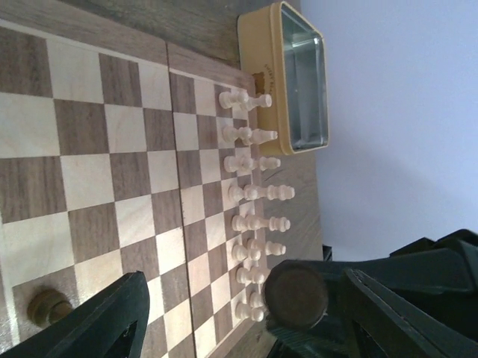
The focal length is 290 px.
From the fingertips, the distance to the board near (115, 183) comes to 12.7 cm.
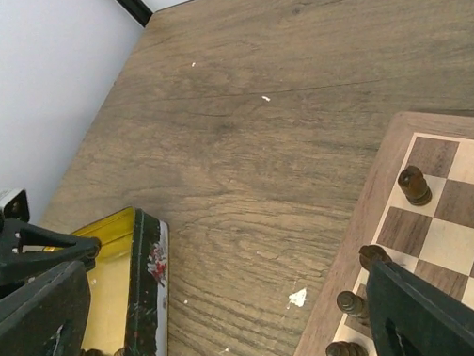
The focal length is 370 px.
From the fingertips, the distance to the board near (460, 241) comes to 21.2 cm.
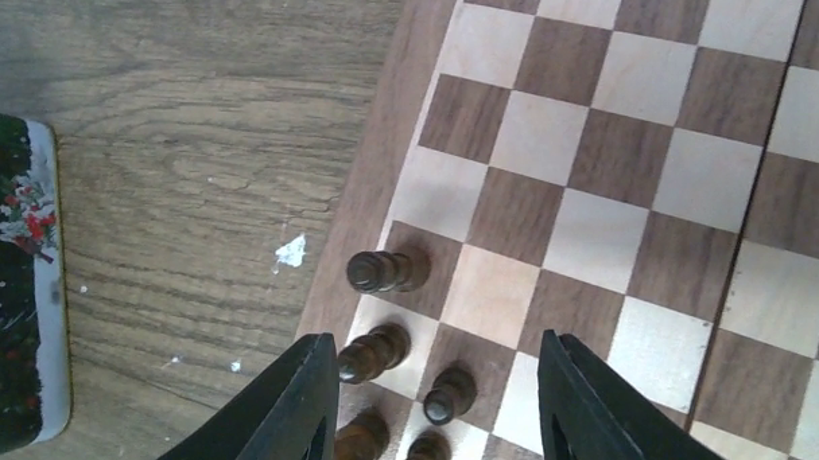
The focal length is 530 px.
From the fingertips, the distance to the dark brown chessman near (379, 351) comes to 8.6 cm.
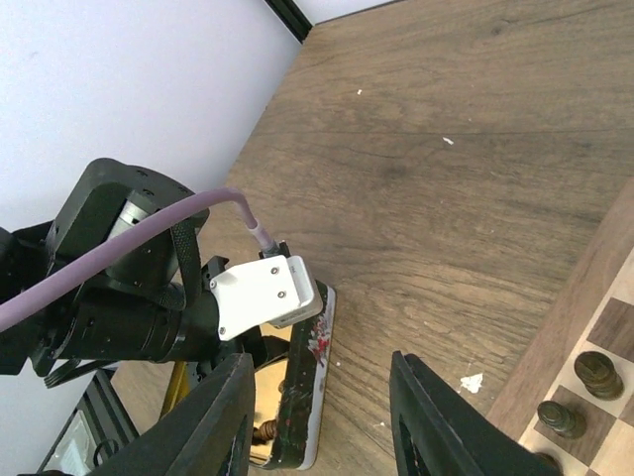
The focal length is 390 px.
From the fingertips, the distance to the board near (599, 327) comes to 21.6 cm.
